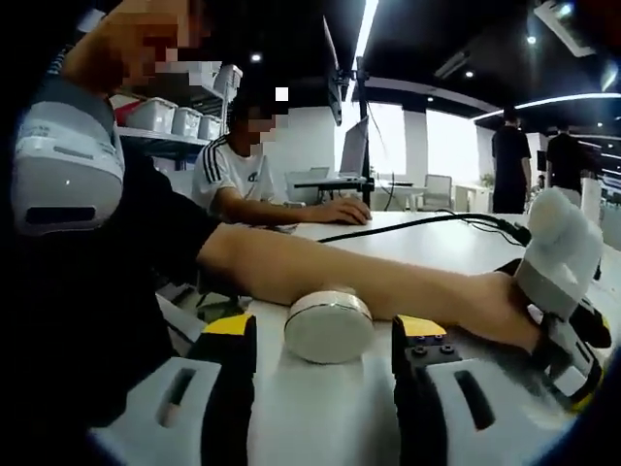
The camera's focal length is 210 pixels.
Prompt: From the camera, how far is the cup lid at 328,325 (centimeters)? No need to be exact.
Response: Looks like 11cm.

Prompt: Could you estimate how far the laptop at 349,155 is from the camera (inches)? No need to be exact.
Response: Maybe 34in.

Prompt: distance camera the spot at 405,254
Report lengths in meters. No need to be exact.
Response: 0.32m, roughly.

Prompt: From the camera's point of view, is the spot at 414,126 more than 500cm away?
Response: no

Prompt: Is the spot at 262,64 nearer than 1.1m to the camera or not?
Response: no

